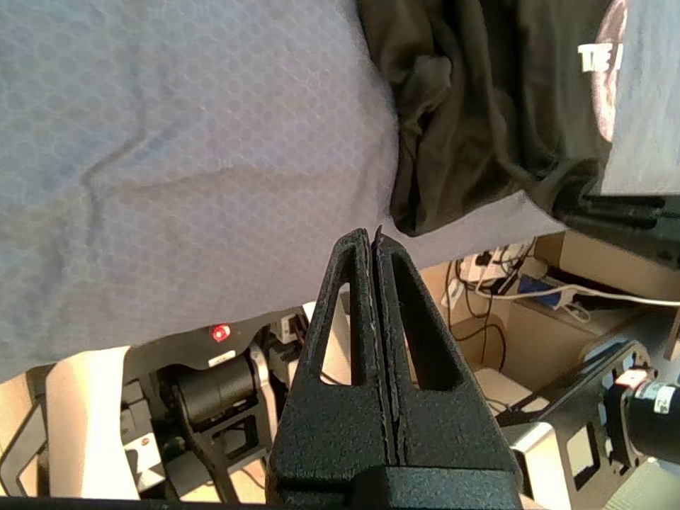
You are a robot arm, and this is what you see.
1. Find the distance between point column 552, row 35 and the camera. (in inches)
11.7in
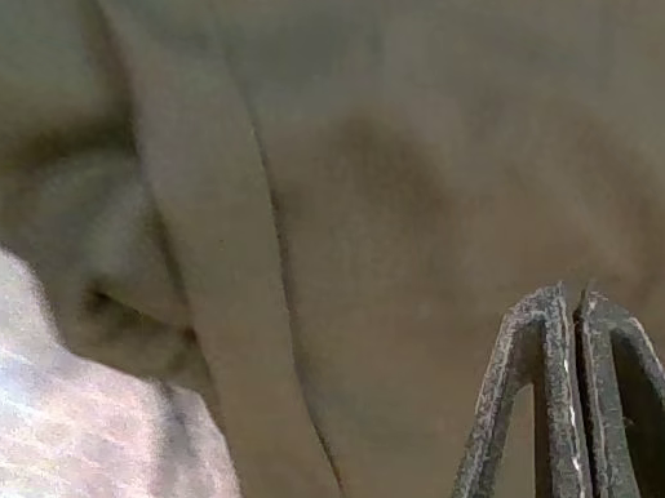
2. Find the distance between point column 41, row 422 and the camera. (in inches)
6.8in
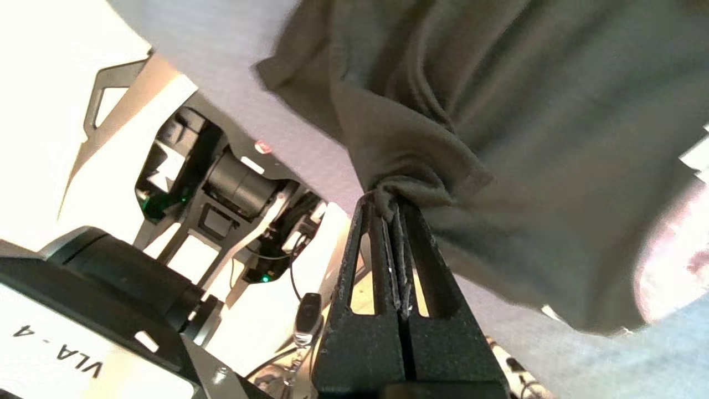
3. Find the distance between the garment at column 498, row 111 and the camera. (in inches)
6.0in
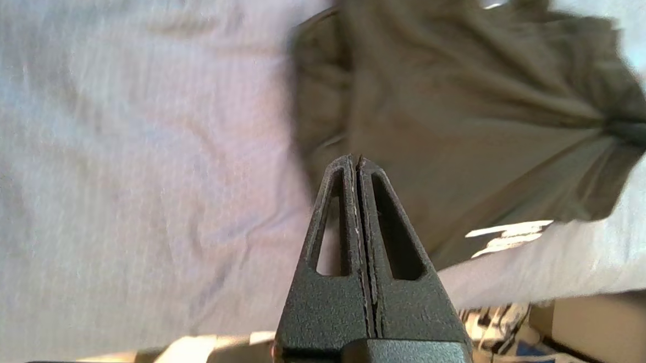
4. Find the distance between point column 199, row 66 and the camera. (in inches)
10.7in
